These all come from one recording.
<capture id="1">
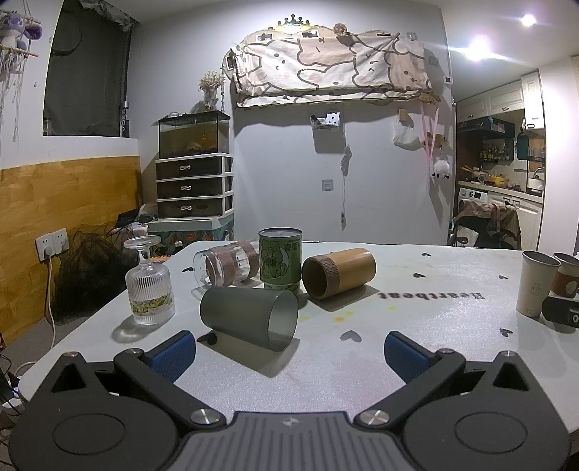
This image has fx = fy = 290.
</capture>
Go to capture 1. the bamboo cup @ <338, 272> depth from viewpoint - 17.5 inches
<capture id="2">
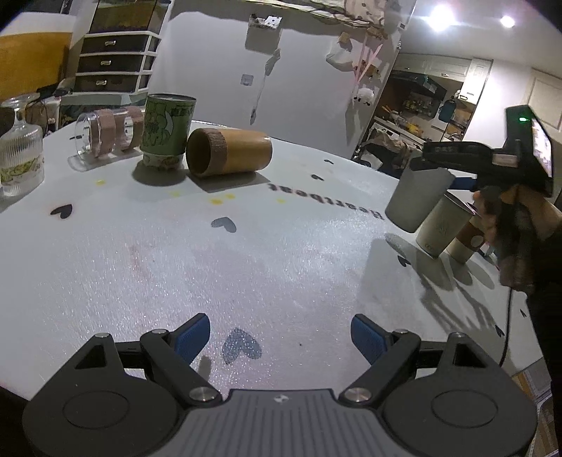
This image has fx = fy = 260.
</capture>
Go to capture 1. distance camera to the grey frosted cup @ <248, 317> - 12.2 inches
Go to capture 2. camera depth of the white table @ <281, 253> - 10.6 inches
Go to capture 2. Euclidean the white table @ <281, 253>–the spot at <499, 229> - 9.8 inches
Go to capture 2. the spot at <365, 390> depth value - 2.4 inches
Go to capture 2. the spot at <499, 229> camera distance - 8.4 inches
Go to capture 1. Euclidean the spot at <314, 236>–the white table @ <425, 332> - 42.4 inches
